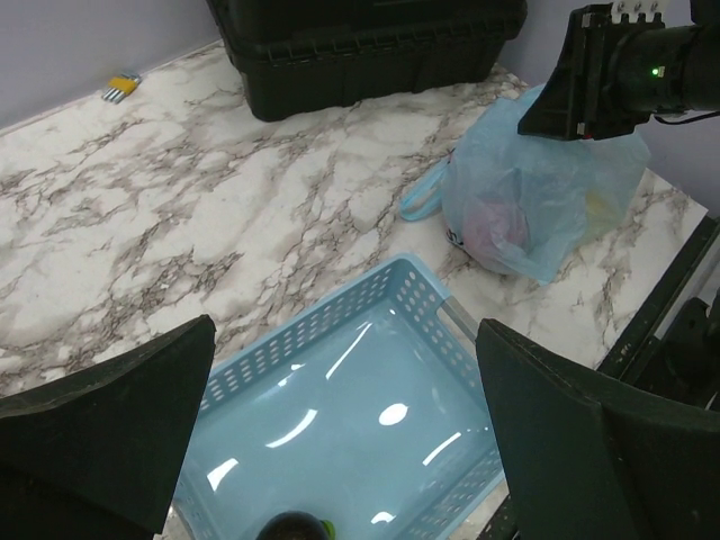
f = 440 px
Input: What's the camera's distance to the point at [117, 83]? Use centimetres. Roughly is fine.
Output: I'd say 60 centimetres.
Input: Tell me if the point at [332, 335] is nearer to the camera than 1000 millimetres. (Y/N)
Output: Y.
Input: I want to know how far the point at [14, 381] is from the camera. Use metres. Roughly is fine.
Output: Close to 0.41 metres.
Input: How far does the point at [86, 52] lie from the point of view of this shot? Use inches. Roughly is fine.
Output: It's 22 inches away.
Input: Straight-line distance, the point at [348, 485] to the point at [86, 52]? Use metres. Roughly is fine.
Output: About 0.62 metres apart.
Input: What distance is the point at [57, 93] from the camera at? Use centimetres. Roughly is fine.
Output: Close to 58 centimetres.
